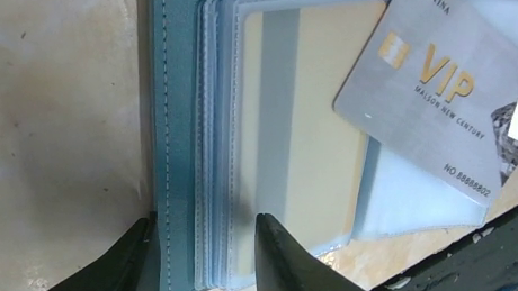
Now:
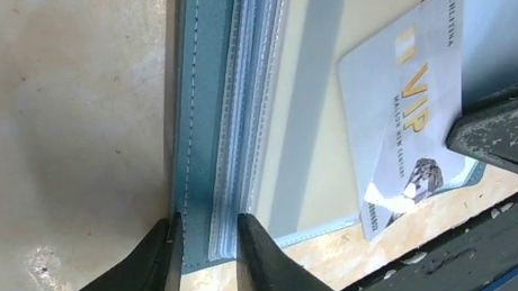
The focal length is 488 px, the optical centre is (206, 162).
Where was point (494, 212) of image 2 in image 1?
[476, 237]
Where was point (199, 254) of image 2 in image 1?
[184, 281]
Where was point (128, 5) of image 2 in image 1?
[114, 55]
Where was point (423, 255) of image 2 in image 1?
[407, 280]
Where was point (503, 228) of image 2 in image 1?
[486, 252]
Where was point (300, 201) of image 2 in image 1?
hidden
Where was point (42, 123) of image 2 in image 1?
[33, 164]
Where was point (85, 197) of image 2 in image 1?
[74, 232]
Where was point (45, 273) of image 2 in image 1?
out of view
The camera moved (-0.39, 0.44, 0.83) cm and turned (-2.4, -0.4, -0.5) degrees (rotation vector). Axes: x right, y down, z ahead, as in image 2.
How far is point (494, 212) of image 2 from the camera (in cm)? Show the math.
Match in image 1: (476, 237)
Lens distortion: small
With the camera's turn undone = (476, 237) rotated by (2.4, 0.4, 0.5) degrees = (478, 219)
Parallax in x = 478 - 494 = -16 px
Pixels from centre = 478 - 206 = 272 px
Depth = (focal length × move right - pixels from centre × move ahead) / parallax = (488 × (-0.39) - 272 × 0.83) / (-16) = (-190.32 - 225.76) / (-16) = -416.08 / (-16) = 26.0 cm
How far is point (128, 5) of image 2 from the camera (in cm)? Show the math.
Match in image 1: (114, 55)
Lens distortion: small
With the camera's turn undone = (114, 55) rotated by (2.4, 0.4, 0.5) degrees = (118, 33)
Parallax in y = 33 - 5 = 28 px
Pixels from centre = 33 - 162 = -129 px
Depth = (focal length × move down - pixels from centre × move ahead) / parallax = (488 × 0.44 - (-129) × 0.83) / 28 = (214.72 - (-107.07)) / 28 = 321.79 / 28 = 11.5 cm
